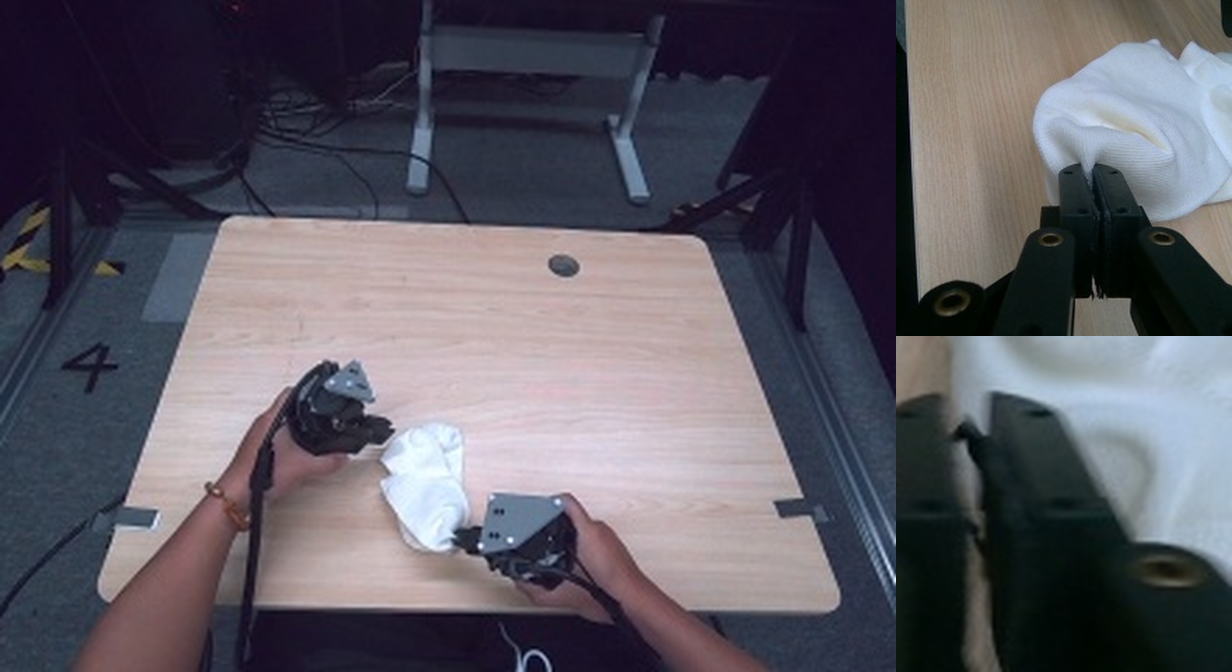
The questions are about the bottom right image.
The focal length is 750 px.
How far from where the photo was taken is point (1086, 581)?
0.08 meters

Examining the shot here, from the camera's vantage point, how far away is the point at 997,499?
0.291 ft

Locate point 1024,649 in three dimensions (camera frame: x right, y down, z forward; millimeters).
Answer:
(-5, 16, 82)

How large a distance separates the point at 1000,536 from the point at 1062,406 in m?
0.03

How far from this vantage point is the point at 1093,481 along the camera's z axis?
0.09m

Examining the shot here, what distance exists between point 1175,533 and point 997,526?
2.9 cm

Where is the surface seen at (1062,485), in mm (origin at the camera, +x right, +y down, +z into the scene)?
(-1, -2, 85)

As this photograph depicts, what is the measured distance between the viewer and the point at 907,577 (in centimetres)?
7.5

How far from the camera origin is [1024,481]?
0.09m

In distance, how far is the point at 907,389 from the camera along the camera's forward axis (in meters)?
0.14

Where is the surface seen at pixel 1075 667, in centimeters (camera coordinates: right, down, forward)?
(0.1, 1.8, 8.3)

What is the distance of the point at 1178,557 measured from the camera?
0.257 ft

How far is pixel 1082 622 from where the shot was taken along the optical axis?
82mm

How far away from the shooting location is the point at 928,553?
8.2 cm
